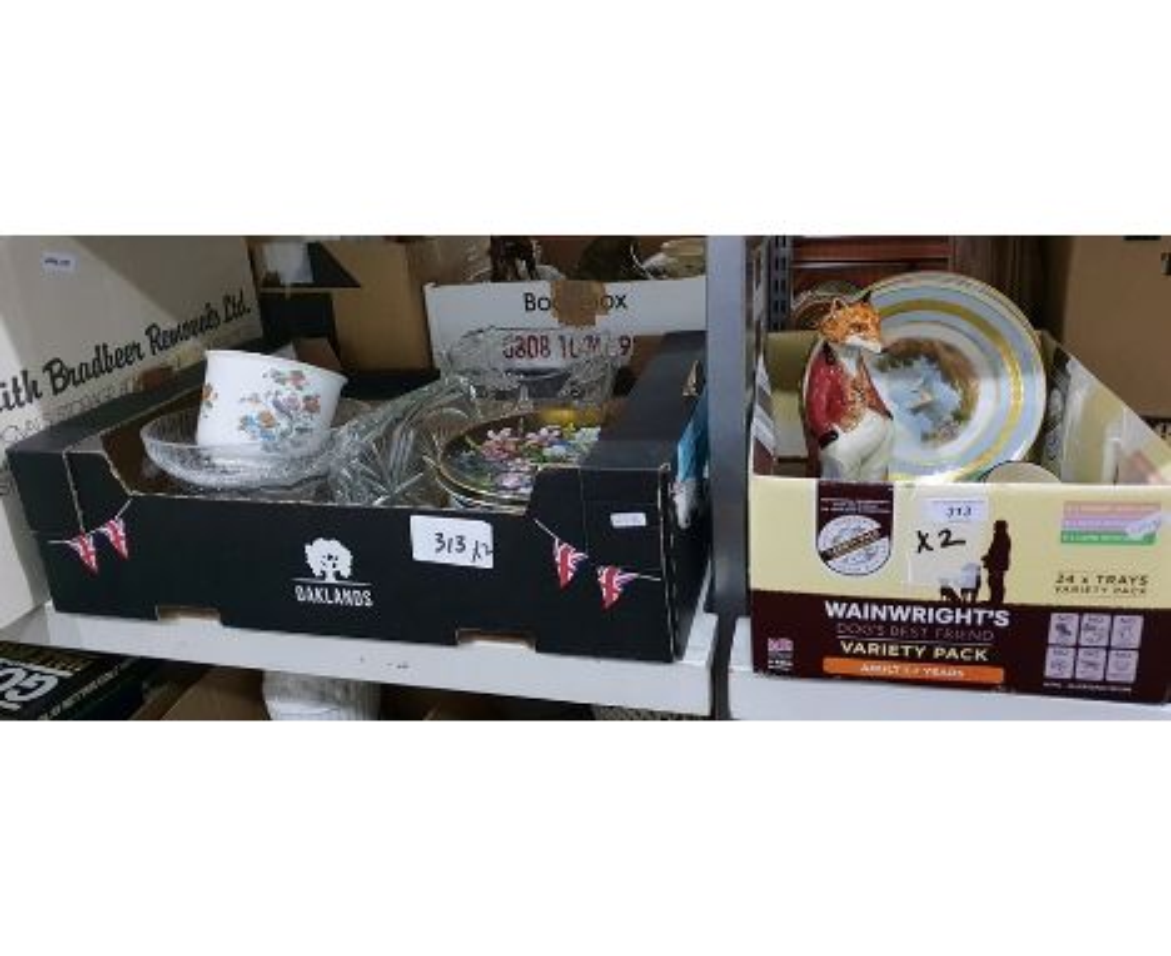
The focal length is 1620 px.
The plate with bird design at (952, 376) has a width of 0.23m.
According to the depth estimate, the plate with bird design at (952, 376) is 1.57m from the camera.
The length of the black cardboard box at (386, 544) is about 0.61m.
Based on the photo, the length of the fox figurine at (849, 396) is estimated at 0.16m.
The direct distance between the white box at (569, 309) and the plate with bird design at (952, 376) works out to 0.46m.
